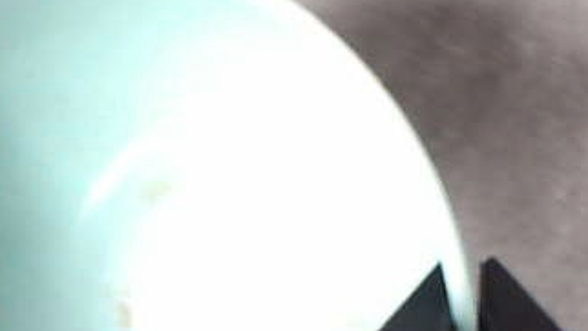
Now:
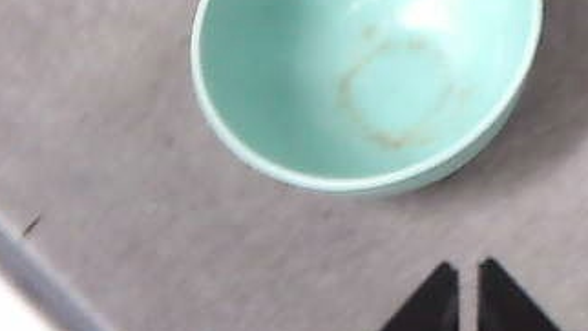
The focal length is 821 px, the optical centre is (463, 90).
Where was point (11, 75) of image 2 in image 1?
out of view
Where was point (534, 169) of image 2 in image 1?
out of view
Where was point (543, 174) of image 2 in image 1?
out of view
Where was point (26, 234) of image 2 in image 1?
out of view
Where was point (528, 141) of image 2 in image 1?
out of view
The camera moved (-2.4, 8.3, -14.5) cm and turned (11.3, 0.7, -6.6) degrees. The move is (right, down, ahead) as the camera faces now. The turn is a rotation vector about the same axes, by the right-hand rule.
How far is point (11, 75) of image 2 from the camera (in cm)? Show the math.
Match in image 1: out of view, so can't triangulate
Depth by eye ≈ 35.6 cm
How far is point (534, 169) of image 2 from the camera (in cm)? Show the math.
Match in image 1: out of view, so can't triangulate
Depth by eye ≈ 30.5 cm
